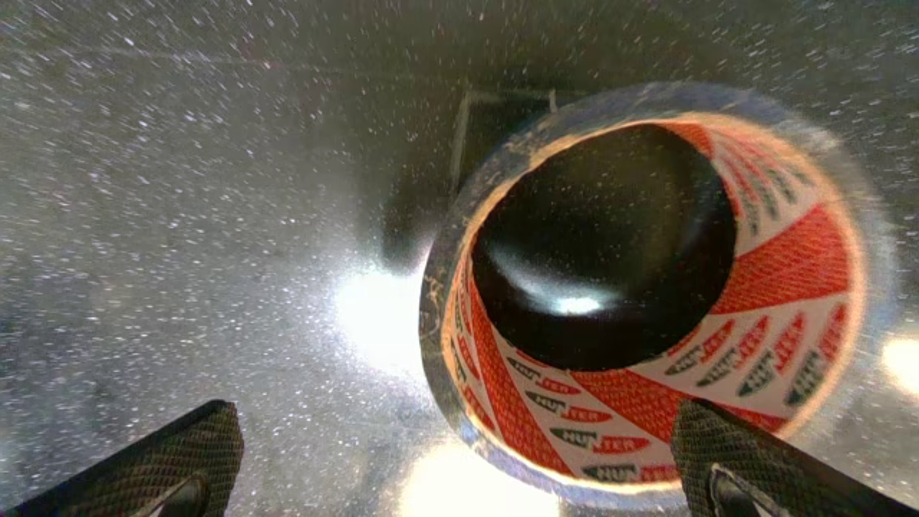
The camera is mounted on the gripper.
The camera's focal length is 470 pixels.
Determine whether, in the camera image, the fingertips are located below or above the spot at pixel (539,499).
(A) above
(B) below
(A) above
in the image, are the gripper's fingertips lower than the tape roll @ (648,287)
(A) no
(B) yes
(B) yes
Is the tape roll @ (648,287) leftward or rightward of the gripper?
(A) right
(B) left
(A) right
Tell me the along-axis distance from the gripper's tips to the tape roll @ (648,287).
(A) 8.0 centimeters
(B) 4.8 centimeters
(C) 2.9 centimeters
(B) 4.8 centimeters
